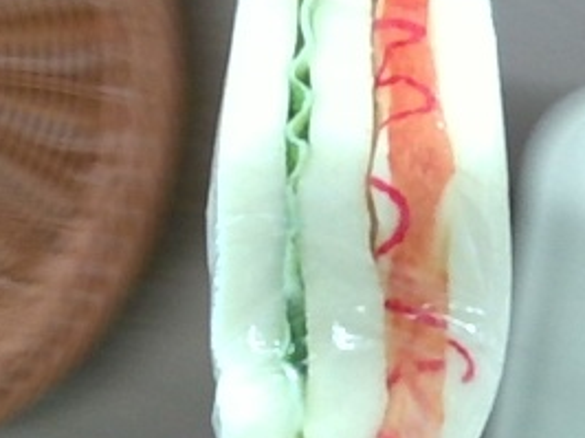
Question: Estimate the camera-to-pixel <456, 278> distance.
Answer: 124 mm.

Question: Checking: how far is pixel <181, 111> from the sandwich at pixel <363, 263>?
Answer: 215 mm.

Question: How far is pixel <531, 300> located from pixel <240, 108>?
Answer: 202 mm.

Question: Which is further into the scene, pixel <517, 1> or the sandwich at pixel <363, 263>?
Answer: Pixel <517, 1>.

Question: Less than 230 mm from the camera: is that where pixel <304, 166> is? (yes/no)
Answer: Yes.

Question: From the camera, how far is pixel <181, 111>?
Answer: 329 mm.

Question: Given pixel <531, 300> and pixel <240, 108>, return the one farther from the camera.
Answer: Pixel <531, 300>.

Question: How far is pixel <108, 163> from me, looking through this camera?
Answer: 312 mm.

